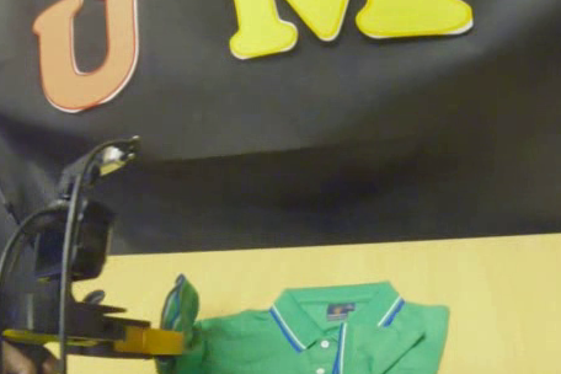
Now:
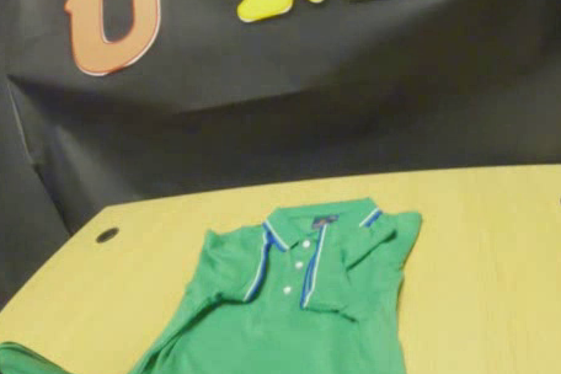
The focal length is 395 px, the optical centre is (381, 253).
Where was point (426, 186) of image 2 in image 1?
[446, 261]
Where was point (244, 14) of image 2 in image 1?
[237, 48]
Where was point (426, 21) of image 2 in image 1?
[460, 73]
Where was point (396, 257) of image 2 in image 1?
[428, 367]
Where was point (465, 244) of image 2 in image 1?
[498, 345]
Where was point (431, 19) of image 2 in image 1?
[466, 70]
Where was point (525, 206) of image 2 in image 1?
[555, 290]
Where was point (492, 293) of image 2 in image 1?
out of view
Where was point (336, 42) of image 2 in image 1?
[351, 91]
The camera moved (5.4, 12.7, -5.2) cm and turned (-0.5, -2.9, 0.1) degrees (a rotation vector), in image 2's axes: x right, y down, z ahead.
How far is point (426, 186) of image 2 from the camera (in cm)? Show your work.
Same point in image 1: (446, 261)
Lens distortion: too large to triangulate
Depth ≈ 61.8 cm
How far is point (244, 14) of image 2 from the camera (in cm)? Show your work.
Same point in image 1: (237, 48)
Lens distortion: too large to triangulate
Depth ≈ 52.6 cm
